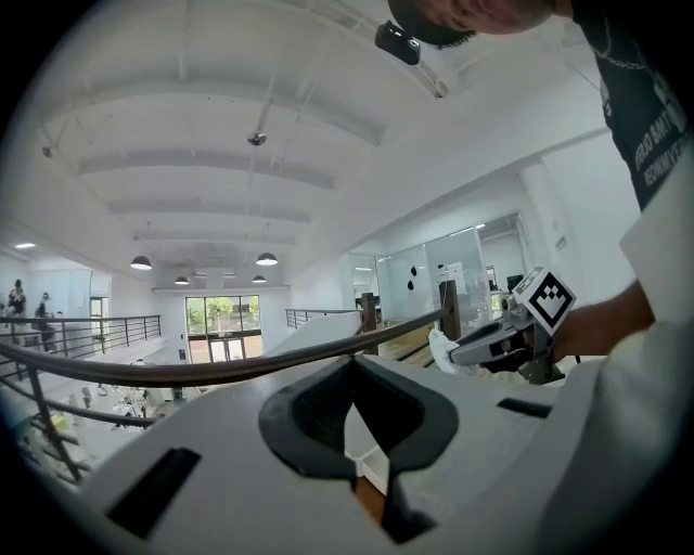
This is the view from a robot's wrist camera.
sensor-to-packet near (442, 350) distance	0.2m
the surface at (284, 144) depth value	2.3m
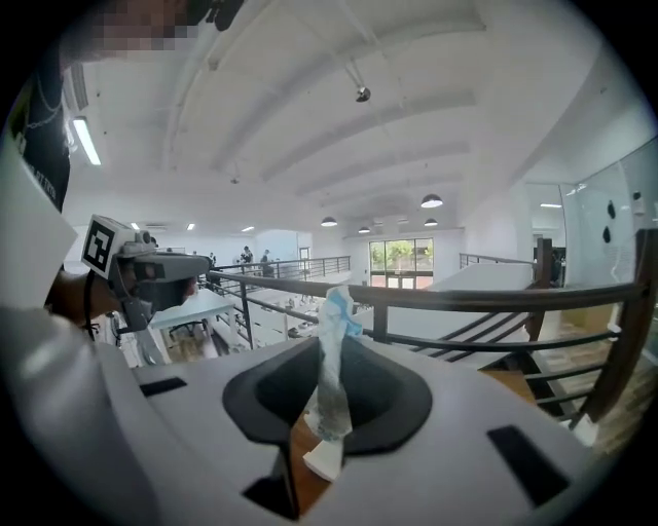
sensor-to-surface at (417, 182) distance	4.7m
the surface at (453, 142) depth value	2.7m
